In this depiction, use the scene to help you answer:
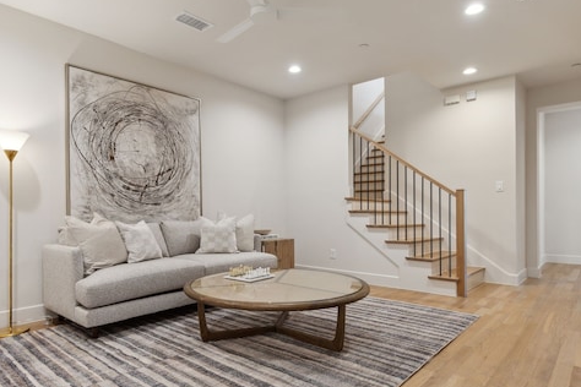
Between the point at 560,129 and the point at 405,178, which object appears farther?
the point at 560,129

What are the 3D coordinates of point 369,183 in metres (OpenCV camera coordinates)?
(1.28, -0.17, 6.37)

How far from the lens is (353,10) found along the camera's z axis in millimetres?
3288

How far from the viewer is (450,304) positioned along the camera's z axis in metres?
3.91

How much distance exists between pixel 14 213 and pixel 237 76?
3038mm

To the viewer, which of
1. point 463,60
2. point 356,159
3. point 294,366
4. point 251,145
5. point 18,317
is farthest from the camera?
point 356,159

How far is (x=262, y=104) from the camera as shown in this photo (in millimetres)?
5598

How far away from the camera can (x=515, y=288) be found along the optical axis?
478cm

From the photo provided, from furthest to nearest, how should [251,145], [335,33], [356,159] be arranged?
[356,159], [251,145], [335,33]

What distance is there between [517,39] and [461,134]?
1.58m

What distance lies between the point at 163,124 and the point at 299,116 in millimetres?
2372

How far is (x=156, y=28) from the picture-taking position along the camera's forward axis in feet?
11.3

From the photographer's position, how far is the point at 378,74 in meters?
4.92

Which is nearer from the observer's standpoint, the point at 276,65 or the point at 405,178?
the point at 276,65

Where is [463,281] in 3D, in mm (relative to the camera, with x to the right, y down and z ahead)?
(1871, 965, 4246)

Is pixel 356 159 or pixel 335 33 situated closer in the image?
pixel 335 33

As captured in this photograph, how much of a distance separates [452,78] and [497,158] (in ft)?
3.87

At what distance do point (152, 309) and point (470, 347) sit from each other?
2389 millimetres

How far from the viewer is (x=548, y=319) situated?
3461 mm

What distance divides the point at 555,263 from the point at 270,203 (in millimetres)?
5088

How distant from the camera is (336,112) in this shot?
213 inches

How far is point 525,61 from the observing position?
15.0 ft

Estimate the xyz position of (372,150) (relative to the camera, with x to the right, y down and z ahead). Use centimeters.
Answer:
(138, -75, 668)
